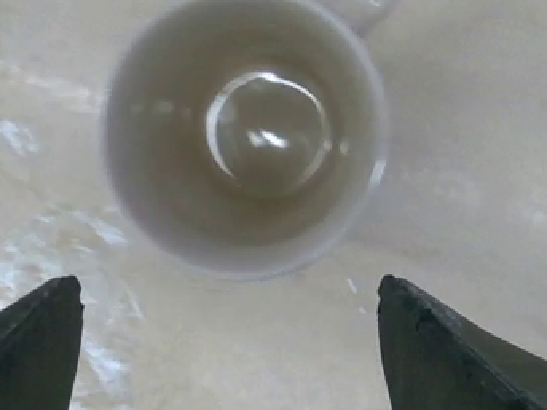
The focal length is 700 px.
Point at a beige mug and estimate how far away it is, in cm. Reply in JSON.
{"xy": [246, 110], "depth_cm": 35.2}
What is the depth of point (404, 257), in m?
0.35
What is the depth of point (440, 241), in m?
0.35
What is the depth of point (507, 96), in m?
0.34
